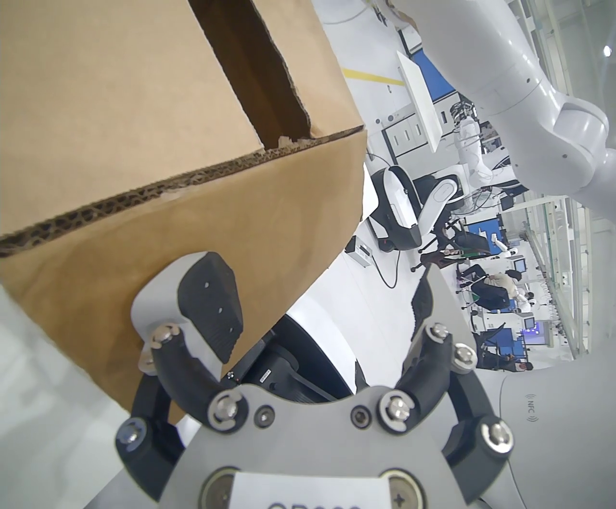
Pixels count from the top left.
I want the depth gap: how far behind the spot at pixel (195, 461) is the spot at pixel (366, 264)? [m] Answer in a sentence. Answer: The additional distance from the camera to the spot at pixel (366, 264), beyond the spot at pixel (195, 461), is 1.69 m.
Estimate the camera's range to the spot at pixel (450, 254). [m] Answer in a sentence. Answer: Seen from the camera, the spot at pixel (450, 254) lies at a depth of 2.34 m.
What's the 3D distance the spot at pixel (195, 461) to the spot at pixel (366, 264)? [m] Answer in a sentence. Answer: Measured point to point, the spot at pixel (195, 461) and the spot at pixel (366, 264) are 1.74 m apart.
